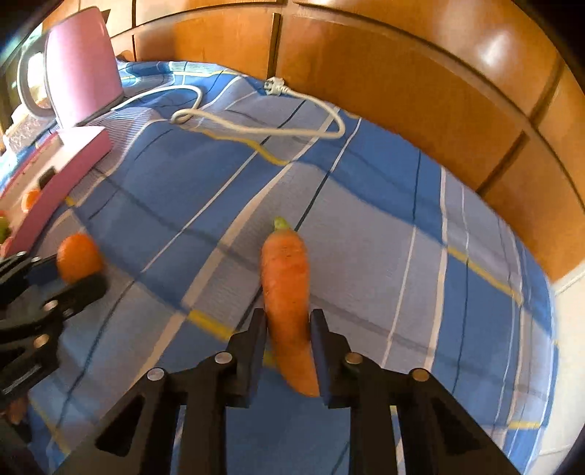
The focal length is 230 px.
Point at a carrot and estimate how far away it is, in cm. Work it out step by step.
Position in the image: (285, 262)
Edges: (265, 309), (308, 305)
Apparent span = √((308 − 265)² + (309 − 305)²) = 43 px
Physical span ≈ 2.3 cm
Distance from the camera = focal length × physical span ÷ apparent span = 230 × 2.3 ÷ 43 = 12.3 cm
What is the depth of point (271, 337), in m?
0.115
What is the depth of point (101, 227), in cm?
14.1
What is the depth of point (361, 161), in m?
0.214
